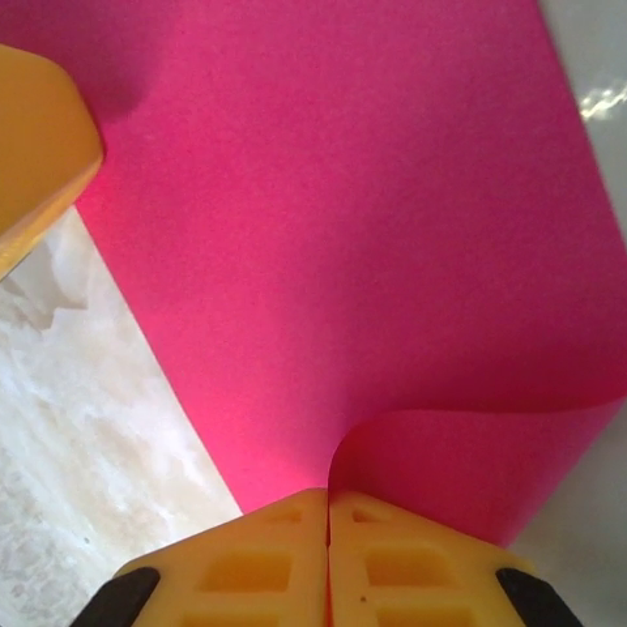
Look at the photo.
To line the gripper up with the sheet located at (x=367, y=222), it needs to move 0.5 cm to the right.
In the tool frame, the up-or-down offset from the tool line to the sheet located at (x=367, y=222) is 5.4 cm up.
The distance between the lens and the sheet located at (x=367, y=222) is 6.9 cm.
